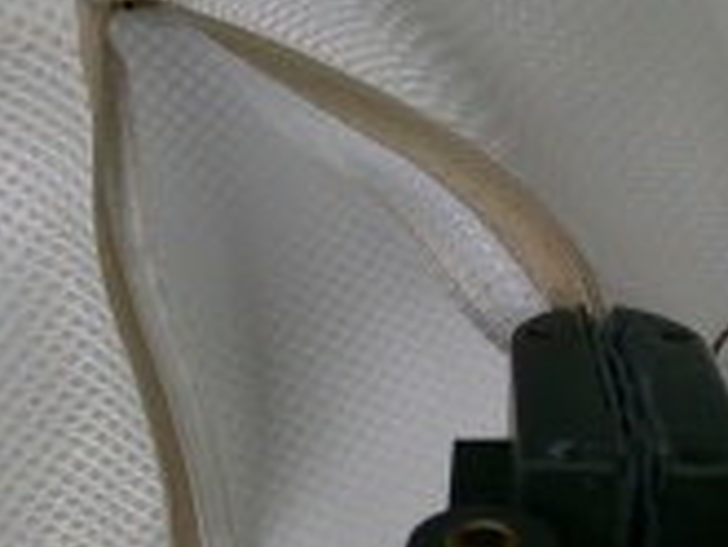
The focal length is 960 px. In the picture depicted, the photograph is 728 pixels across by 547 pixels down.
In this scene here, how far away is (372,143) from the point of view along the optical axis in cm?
15.6

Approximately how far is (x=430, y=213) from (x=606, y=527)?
0.08 metres

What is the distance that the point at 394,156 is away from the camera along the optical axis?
15.2 centimetres

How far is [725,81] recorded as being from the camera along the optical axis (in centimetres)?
23.8

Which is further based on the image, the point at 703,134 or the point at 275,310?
the point at 703,134

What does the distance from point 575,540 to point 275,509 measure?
114 mm

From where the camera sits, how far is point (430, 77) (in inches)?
6.81

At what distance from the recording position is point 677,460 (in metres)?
0.07

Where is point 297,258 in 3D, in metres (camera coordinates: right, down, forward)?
(-0.011, -0.003, 0.180)

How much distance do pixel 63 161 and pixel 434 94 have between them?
0.07 metres

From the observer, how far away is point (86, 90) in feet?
0.57

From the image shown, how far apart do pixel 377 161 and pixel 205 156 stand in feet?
0.12

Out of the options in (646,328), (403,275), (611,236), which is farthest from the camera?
(611,236)

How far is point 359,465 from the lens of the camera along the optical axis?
178 mm

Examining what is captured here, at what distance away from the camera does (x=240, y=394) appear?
0.18 meters

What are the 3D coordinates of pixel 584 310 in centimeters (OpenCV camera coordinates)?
(2.8, 0.5, 11.9)

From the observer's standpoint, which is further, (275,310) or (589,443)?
(275,310)

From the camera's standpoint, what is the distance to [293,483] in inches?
7.17

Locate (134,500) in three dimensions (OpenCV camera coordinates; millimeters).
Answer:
(-40, 41, 177)

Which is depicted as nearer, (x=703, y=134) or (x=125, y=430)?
(x=125, y=430)

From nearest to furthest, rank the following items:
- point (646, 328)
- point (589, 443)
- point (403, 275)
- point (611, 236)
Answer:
point (589, 443), point (646, 328), point (403, 275), point (611, 236)

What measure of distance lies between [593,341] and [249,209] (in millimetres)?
88
